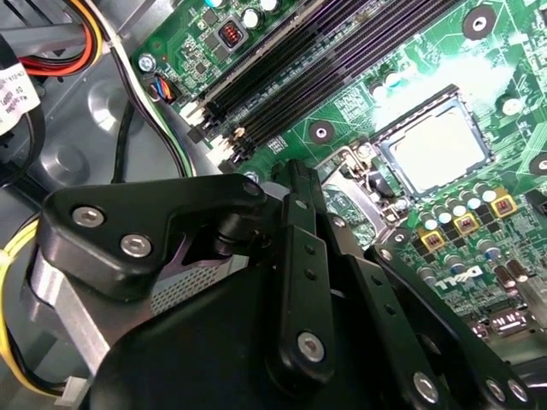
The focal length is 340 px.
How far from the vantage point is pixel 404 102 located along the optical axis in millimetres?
151

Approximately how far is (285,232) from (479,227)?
136 mm

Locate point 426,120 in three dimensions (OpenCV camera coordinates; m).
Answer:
(0.068, -0.037, 0.150)

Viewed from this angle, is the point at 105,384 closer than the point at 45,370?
Yes

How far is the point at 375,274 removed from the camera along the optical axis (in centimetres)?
9.8

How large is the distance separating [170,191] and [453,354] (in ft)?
0.286

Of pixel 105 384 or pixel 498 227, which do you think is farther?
pixel 498 227

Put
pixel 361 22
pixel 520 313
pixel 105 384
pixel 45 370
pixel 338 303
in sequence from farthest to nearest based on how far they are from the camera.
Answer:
pixel 520 313 → pixel 45 370 → pixel 361 22 → pixel 338 303 → pixel 105 384

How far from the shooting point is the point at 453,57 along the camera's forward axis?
140mm

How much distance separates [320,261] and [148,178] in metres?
0.138

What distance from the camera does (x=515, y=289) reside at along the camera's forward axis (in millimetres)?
185

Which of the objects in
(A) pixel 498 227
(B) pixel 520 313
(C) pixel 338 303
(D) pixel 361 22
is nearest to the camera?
(C) pixel 338 303

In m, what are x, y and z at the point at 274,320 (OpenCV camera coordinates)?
(0.000, 0.024, 0.069)

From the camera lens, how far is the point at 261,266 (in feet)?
0.294

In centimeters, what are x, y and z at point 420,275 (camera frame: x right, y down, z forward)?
(8.8, 4.3, 19.9)

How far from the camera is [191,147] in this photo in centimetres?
18.0

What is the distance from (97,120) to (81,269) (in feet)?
0.454

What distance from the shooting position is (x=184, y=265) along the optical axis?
4.00 inches

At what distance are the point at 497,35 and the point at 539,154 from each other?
0.061 metres

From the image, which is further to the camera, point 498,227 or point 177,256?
point 498,227

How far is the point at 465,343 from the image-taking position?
0.291 feet

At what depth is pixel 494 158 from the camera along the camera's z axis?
0.158 meters

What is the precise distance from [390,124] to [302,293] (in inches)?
4.32
